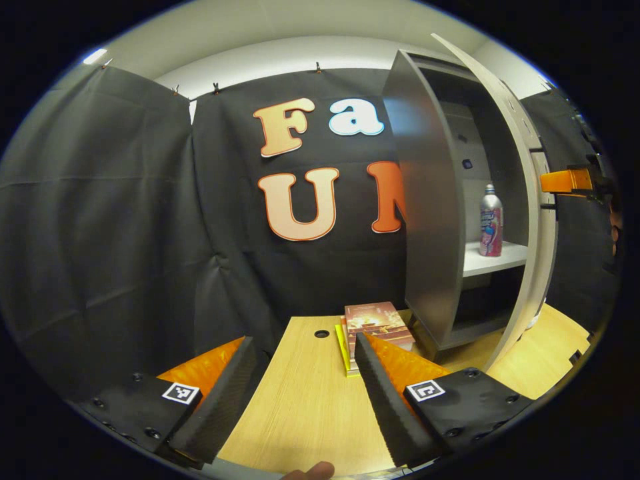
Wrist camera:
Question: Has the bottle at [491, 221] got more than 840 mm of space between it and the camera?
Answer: no

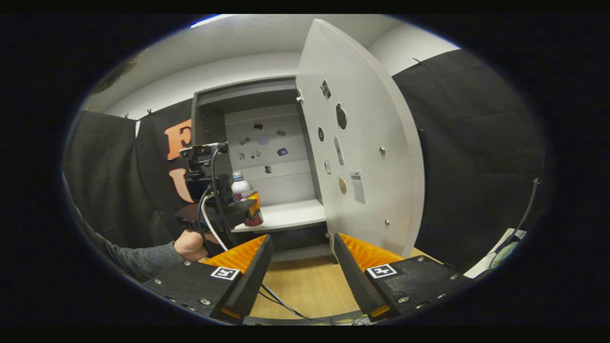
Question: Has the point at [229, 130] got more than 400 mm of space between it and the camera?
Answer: yes

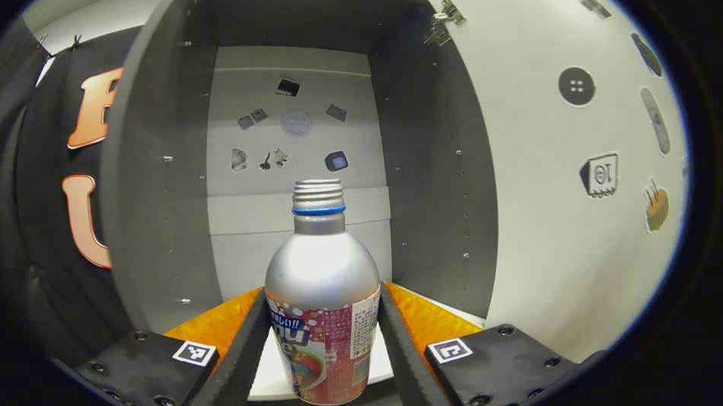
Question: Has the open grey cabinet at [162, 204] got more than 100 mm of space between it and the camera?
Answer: yes

